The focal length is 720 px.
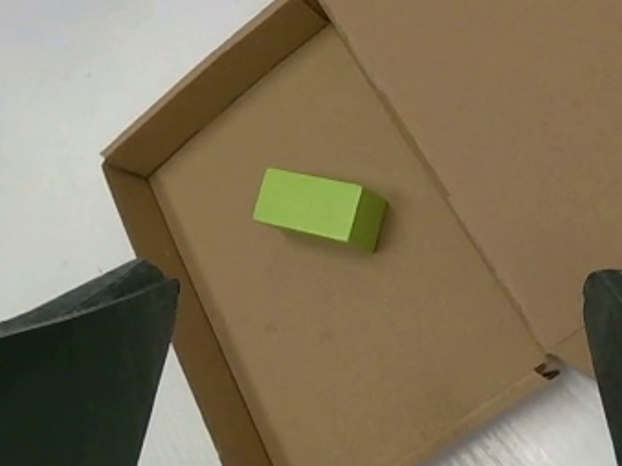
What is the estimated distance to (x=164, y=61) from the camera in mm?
402

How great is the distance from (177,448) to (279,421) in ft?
0.200

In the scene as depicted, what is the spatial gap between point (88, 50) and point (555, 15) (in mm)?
280

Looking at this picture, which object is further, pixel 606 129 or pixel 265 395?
pixel 265 395

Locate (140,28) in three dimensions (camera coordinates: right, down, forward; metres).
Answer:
(-0.097, -0.117, 0.416)

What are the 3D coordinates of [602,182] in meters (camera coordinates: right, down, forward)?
(0.105, -0.018, 0.248)

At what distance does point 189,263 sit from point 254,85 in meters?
0.094

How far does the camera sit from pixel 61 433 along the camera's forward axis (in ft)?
0.346

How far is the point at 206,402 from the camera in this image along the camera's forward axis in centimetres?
31.9

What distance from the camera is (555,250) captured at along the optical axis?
249mm

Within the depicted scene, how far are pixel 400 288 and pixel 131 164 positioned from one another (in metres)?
0.156

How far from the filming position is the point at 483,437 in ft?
0.918

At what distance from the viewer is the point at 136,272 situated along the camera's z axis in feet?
0.451

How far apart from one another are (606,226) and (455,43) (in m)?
0.097

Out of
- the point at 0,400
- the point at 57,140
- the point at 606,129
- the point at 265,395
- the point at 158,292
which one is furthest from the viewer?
the point at 57,140

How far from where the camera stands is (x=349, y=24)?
0.306 metres

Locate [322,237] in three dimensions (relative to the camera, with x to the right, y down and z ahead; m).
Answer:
(0.005, 0.002, 0.304)

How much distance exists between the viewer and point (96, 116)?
1.385ft

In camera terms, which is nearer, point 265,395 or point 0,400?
point 0,400

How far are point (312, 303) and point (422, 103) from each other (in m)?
0.103

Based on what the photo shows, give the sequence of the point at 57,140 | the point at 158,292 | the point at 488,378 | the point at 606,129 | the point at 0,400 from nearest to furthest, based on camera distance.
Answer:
the point at 0,400 → the point at 158,292 → the point at 606,129 → the point at 488,378 → the point at 57,140

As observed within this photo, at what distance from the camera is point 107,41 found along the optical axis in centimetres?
42.9

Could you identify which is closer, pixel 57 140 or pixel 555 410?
pixel 555 410
